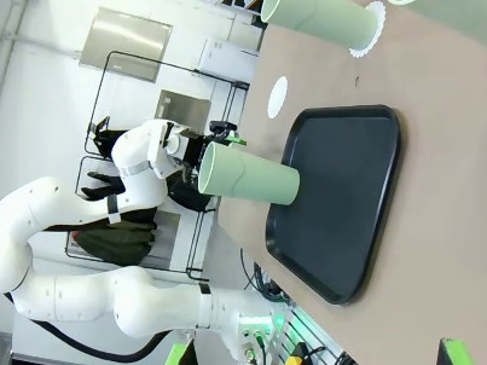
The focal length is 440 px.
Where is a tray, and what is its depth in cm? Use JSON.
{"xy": [343, 151], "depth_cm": 63.0}
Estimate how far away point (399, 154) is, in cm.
51.2
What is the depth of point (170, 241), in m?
4.464
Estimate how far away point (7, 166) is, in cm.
362.9
